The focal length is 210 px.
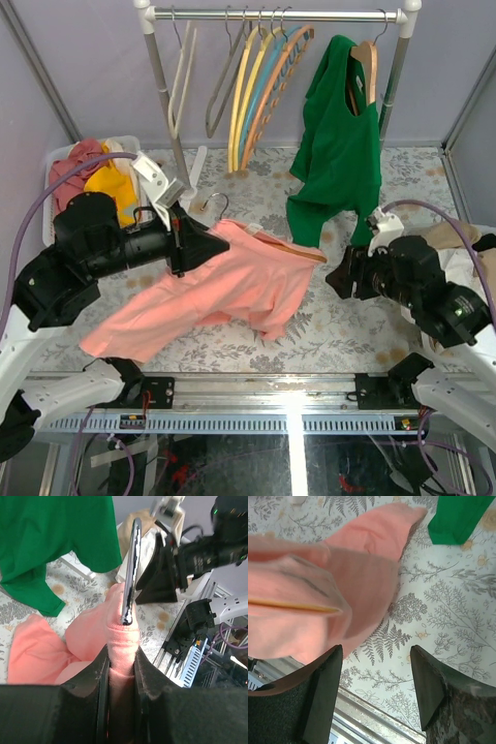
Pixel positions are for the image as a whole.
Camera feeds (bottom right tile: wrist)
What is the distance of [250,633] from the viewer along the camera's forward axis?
6.68 inches

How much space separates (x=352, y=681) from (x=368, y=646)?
75 mm

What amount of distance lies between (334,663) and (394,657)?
0.831 feet

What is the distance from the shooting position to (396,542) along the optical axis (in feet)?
1.217

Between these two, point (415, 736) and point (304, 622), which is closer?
point (304, 622)

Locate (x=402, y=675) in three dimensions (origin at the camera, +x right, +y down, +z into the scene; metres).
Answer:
(0.053, 0.097, 0.356)

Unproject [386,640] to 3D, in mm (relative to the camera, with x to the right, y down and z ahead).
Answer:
(26, 37, 373)

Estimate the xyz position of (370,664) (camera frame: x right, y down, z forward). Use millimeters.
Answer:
(-2, 82, 381)

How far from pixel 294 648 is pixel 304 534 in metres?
0.365

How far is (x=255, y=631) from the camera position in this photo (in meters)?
0.170

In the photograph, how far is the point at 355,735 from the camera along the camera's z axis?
0.379m

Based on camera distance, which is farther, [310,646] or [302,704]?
[310,646]

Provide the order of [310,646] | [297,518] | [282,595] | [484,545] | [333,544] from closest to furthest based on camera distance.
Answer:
[282,595] < [310,646] < [484,545] < [333,544] < [297,518]

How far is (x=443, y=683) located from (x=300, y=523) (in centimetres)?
51.4

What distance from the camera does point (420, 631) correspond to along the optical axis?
0.351 metres

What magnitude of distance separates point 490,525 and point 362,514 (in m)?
0.227

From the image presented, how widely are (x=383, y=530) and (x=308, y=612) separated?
310mm

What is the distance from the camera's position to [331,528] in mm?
447

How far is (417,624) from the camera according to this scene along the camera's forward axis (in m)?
0.353

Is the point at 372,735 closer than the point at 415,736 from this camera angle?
No

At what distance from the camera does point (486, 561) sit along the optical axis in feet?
1.049

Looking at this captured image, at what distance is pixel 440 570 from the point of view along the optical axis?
1.137ft

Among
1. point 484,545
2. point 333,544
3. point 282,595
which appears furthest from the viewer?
point 333,544
